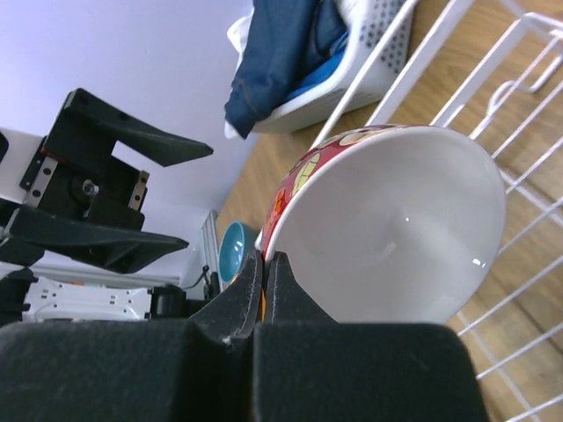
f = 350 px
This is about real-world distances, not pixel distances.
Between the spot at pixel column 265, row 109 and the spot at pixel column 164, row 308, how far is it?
about 44.6 cm
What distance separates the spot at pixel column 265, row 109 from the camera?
about 41.1 cm
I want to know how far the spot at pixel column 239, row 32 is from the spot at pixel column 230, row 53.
about 6.8 cm
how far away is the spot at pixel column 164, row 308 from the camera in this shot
about 66.1 cm
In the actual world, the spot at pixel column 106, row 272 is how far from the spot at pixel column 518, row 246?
about 95.6 cm
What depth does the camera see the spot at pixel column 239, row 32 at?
about 59.9 cm
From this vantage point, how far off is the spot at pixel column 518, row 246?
about 25.5 cm
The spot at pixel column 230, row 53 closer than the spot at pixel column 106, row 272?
yep
